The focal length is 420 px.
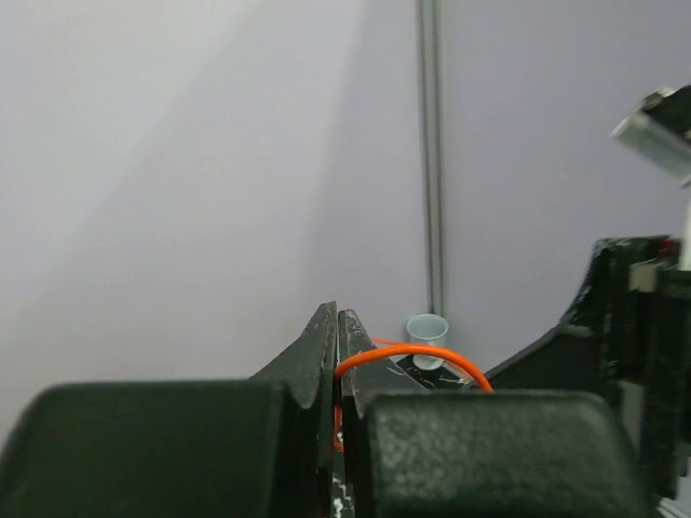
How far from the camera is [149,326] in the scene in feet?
1.91

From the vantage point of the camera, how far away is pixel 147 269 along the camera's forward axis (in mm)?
556

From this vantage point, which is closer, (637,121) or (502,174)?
(637,121)

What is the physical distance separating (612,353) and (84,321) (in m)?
0.57

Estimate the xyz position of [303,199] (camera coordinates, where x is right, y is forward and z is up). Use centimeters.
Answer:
(-6.8, 66.4, 10.1)

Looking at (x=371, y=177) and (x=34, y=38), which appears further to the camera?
(x=371, y=177)

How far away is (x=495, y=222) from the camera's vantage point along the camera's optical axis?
728 mm

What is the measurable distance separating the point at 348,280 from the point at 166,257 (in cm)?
32.5

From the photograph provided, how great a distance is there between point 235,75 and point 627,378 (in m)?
0.54

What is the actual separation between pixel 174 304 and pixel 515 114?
0.57 meters

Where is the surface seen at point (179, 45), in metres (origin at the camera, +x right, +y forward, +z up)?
(-0.199, 0.496, 0.258)

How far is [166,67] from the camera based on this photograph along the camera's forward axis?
0.49 m

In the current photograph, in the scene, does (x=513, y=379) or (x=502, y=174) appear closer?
(x=513, y=379)

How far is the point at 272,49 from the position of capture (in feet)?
1.83

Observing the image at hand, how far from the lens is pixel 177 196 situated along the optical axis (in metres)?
0.55

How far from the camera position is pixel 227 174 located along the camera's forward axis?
58.0 cm

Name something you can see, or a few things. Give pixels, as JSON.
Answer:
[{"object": "thin orange cable", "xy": [416, 349]}]

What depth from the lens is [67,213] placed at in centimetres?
48.3
